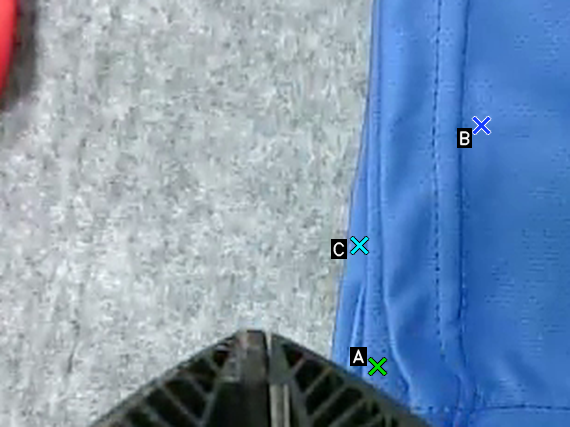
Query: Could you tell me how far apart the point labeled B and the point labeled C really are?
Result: 3.9 cm
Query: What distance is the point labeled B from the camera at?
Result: 18.8 cm
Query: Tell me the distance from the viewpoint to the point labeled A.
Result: 19.0 cm
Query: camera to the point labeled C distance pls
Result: 19.3 cm
